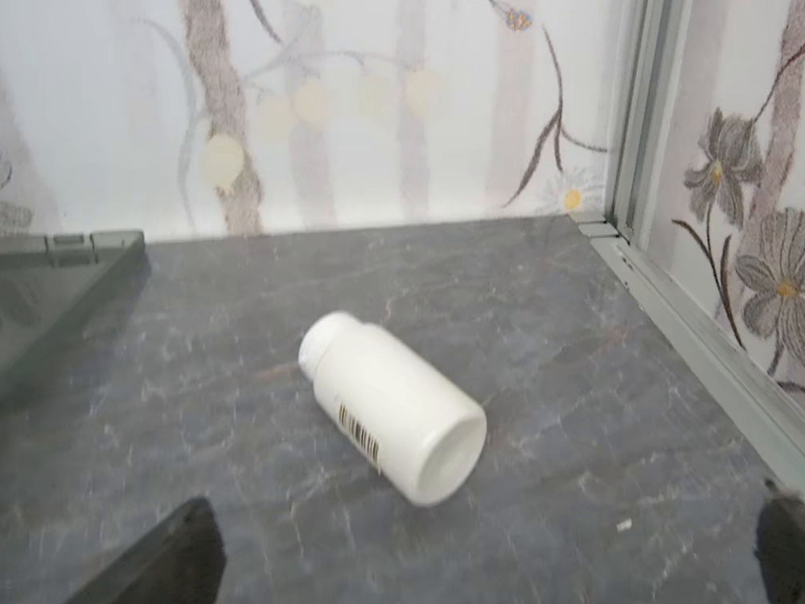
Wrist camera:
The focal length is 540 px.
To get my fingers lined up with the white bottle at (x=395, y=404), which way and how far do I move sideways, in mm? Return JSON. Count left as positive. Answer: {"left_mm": 42}
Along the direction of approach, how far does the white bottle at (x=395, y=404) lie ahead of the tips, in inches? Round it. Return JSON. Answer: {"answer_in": 5}
